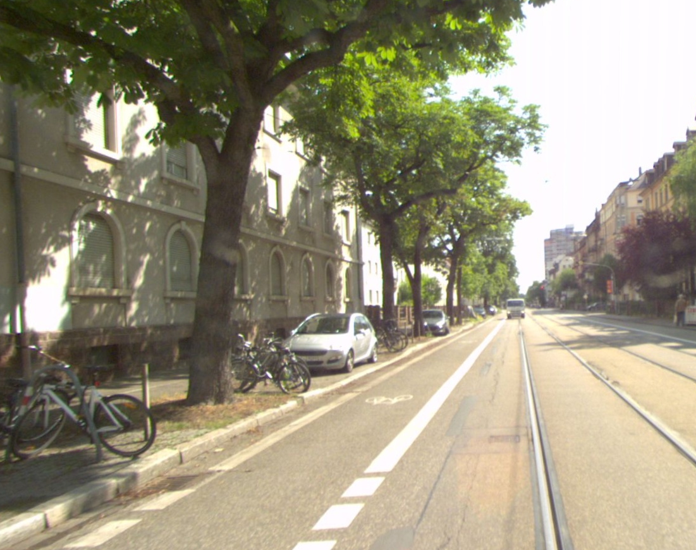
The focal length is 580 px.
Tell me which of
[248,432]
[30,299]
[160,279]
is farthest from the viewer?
[160,279]

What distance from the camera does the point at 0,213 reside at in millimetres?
12127

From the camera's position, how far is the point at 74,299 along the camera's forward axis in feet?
44.0

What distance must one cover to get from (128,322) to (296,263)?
10.3 meters

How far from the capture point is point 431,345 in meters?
24.1

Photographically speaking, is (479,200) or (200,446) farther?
(479,200)

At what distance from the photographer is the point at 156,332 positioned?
15.8m

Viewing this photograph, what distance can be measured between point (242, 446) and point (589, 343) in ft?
51.2

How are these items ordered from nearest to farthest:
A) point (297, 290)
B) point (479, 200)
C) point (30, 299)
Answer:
point (30, 299)
point (297, 290)
point (479, 200)

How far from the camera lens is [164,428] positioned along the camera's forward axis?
28.2ft

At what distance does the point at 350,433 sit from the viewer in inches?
321

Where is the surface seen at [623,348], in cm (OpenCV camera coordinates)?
(886, 235, 1688)

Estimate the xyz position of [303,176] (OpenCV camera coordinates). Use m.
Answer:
(-1.44, -4.05, 25.95)

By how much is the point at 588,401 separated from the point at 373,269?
52.6 meters

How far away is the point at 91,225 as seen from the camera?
1428 centimetres

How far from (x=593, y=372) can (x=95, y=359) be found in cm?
1075

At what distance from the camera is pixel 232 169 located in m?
9.46

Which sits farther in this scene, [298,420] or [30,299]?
[30,299]

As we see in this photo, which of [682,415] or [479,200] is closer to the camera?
[682,415]

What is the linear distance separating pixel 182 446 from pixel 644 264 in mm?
40529

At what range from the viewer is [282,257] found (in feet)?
76.5

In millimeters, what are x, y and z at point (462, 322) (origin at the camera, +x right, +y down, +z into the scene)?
(9270, 3723, 44805)

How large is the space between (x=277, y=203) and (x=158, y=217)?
767 cm
